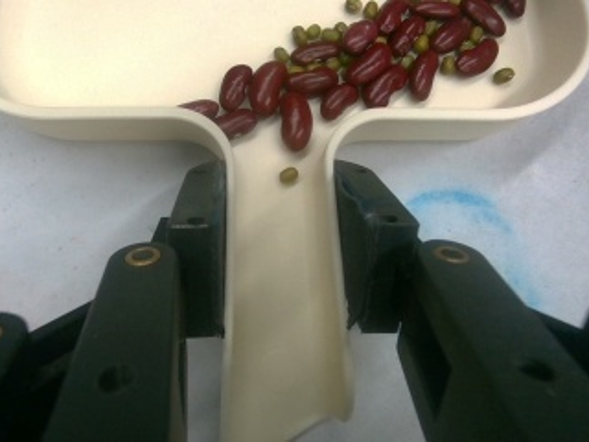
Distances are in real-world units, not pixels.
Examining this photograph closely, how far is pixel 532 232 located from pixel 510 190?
0.044 ft

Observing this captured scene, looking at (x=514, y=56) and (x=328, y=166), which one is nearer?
(x=328, y=166)

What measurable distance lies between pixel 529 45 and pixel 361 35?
0.176 ft

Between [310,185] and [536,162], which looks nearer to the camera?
[310,185]

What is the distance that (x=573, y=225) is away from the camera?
0.123 meters

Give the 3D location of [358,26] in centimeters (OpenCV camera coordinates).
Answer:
(1.7, -5.3, 11.1)

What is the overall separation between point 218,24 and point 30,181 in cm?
7.0

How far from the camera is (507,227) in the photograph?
120 mm

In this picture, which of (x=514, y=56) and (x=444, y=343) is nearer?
(x=444, y=343)

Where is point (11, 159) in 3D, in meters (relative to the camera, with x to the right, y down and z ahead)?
(-0.081, -0.018, 0.106)

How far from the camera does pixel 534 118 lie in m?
0.130

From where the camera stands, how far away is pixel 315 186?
10.5 centimetres

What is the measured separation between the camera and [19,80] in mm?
100

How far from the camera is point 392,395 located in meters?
0.105

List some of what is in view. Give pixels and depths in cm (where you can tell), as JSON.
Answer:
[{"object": "faint blue ring", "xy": [455, 209]}, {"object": "cream handle", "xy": [284, 304], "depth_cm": 9.7}]

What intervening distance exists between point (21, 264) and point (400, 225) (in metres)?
0.097

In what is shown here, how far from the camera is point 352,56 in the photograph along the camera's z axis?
0.113m

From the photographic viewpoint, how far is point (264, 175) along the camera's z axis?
10.4 cm
